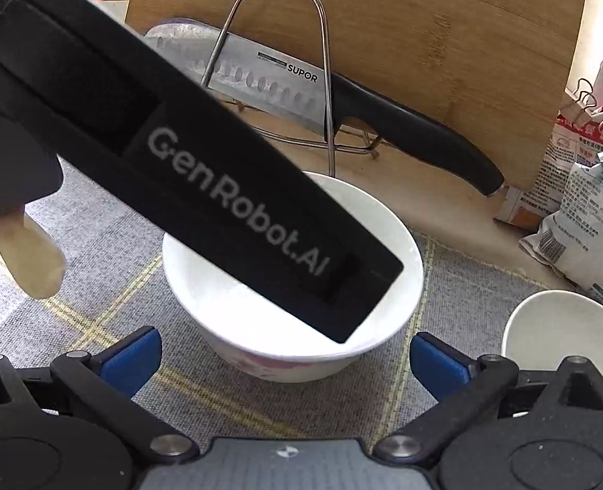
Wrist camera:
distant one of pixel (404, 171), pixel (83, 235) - Pixel (404, 171).
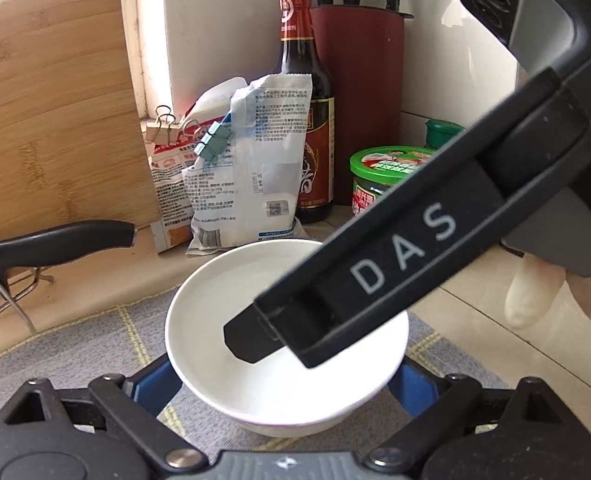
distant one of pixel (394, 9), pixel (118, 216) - Pixel (394, 9).
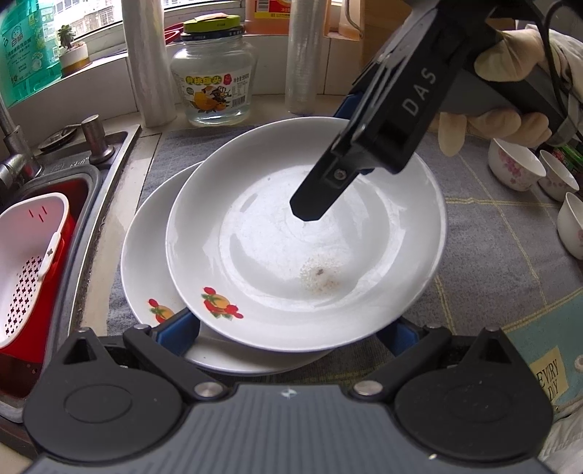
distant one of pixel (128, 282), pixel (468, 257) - Pixel (468, 257).
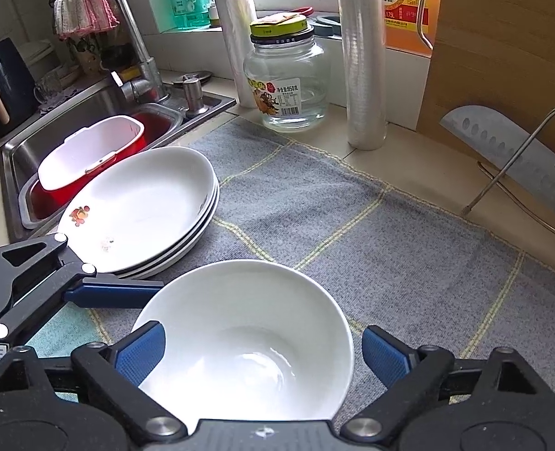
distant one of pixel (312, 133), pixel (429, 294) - Pixel (312, 133).
